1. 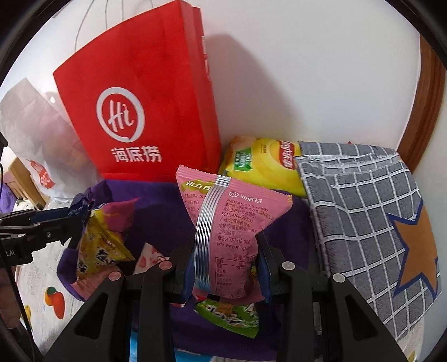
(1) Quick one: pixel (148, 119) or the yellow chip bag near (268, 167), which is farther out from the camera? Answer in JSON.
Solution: {"value": "yellow chip bag near (268, 167)"}
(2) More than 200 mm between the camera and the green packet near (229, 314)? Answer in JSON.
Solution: {"value": false}
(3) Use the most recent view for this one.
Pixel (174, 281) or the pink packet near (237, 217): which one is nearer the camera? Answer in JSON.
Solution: {"value": "pixel (174, 281)"}
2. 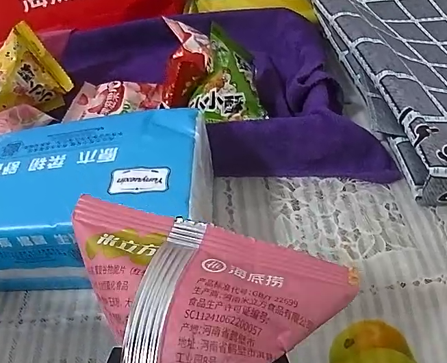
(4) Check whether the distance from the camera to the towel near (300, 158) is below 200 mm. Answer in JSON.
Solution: {"value": false}
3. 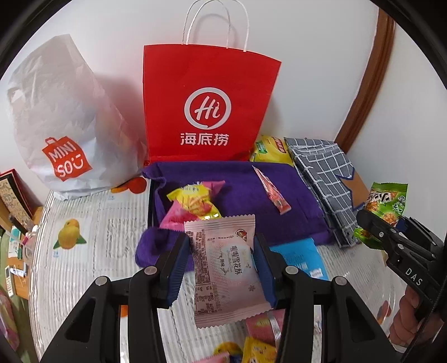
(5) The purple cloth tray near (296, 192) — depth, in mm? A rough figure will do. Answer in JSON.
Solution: {"value_mm": 373}
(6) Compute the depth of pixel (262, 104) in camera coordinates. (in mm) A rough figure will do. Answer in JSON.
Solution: {"value_mm": 285}
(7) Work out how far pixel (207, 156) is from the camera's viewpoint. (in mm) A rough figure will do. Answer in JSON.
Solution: {"value_mm": 357}
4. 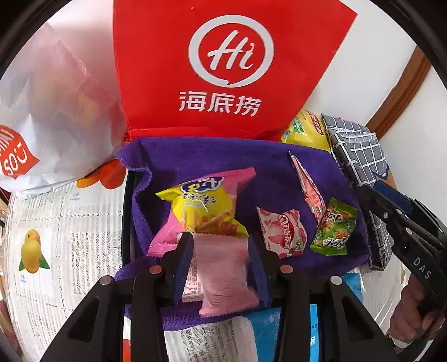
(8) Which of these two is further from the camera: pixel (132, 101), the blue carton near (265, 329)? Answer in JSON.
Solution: {"value": "pixel (132, 101)"}
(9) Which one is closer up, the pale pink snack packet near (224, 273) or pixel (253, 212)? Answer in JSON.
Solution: {"value": "pale pink snack packet near (224, 273)"}
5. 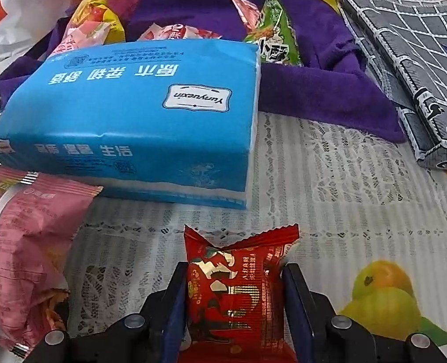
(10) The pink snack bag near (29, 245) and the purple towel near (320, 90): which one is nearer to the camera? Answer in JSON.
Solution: {"value": "pink snack bag"}
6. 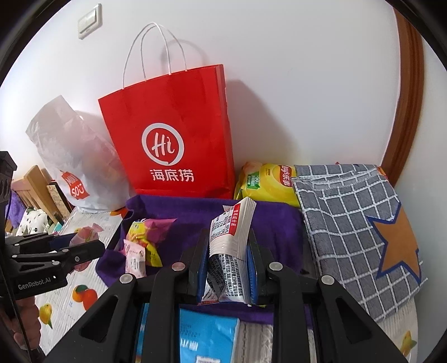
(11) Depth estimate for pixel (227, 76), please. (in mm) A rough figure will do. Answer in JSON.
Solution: {"value_mm": 288}
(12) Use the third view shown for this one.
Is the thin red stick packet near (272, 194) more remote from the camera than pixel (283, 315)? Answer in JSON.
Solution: {"value": true}
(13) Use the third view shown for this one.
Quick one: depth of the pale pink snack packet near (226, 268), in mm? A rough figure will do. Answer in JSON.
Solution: {"value_mm": 101}
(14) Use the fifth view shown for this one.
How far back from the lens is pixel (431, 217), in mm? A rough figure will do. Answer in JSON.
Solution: {"value_mm": 138}
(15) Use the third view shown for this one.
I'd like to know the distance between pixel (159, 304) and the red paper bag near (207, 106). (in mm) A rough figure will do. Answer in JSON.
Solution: {"value_mm": 292}
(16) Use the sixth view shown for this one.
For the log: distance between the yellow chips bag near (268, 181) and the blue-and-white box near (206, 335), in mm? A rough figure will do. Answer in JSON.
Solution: {"value_mm": 294}
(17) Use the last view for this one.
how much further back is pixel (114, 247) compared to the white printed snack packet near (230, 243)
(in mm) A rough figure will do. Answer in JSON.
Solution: {"value_mm": 179}
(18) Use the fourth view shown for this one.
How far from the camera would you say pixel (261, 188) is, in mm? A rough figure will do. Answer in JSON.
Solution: {"value_mm": 236}
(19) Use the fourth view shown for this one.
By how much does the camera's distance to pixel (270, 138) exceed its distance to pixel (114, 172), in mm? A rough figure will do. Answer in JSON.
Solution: {"value_mm": 36}
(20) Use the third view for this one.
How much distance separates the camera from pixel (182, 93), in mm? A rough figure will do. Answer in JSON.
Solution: {"value_mm": 244}
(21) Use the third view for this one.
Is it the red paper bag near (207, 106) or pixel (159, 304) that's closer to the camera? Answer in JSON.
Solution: {"value": "pixel (159, 304)"}
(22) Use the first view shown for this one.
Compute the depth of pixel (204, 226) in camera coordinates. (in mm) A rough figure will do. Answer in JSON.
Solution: {"value_mm": 92}
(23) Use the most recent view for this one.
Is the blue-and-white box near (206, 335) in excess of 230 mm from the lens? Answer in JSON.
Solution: {"value": false}
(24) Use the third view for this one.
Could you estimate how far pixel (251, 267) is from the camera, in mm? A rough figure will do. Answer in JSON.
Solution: {"value_mm": 101}
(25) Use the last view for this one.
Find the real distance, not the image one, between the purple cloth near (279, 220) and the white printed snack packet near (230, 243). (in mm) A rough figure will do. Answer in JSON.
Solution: {"value_mm": 227}
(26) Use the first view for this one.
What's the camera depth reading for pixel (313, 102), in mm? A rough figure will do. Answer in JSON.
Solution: {"value_mm": 248}
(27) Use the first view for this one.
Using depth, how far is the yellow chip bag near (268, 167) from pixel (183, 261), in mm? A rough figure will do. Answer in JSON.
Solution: {"value_mm": 203}
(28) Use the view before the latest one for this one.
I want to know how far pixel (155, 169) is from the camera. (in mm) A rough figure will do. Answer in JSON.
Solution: {"value_mm": 116}
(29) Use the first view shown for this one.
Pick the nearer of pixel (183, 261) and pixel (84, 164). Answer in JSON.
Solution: {"value": "pixel (183, 261)"}
